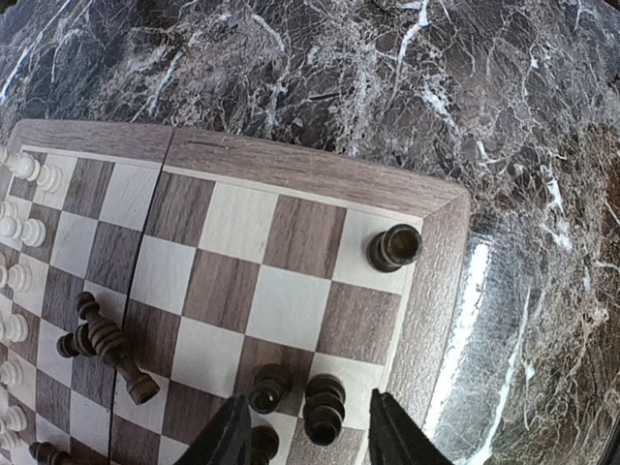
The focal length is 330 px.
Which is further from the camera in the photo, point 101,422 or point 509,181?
point 509,181

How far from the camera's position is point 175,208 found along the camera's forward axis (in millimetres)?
144

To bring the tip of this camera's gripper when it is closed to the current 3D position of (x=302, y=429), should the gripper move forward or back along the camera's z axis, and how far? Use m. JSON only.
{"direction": "forward", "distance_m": 0.034}

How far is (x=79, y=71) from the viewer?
0.638ft

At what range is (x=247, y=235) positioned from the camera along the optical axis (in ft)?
0.458

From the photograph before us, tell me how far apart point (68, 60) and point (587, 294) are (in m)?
0.406

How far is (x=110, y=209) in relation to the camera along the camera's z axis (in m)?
0.146

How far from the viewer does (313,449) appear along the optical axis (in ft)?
0.408

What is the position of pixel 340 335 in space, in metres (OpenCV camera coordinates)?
(0.016, 0.041, 0.131)

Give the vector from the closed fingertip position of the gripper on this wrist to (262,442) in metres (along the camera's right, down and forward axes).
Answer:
(-0.019, 0.030, 0.024)

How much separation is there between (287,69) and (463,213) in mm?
127

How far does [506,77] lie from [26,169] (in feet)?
0.932

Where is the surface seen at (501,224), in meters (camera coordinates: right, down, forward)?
(0.108, -0.005, 0.157)

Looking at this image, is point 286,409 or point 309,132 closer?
point 286,409

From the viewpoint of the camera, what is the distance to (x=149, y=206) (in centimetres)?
14.5

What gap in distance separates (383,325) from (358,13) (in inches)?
7.47

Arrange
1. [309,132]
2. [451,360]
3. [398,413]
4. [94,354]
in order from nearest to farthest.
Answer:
[398,413] → [94,354] → [451,360] → [309,132]

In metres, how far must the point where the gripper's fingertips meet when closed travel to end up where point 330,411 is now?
0.008

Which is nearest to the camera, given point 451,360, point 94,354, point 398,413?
point 398,413

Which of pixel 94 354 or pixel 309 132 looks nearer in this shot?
pixel 94 354

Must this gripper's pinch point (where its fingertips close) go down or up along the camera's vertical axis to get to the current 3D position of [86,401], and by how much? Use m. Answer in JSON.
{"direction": "down", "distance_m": 0.033}

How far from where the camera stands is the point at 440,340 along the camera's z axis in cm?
12.8

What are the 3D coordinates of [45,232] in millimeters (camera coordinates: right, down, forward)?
(-143, -1, 147)

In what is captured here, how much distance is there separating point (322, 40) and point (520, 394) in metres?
0.238

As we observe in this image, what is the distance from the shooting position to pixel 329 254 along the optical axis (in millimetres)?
136

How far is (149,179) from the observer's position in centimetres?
14.7

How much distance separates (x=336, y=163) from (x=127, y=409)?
0.153m
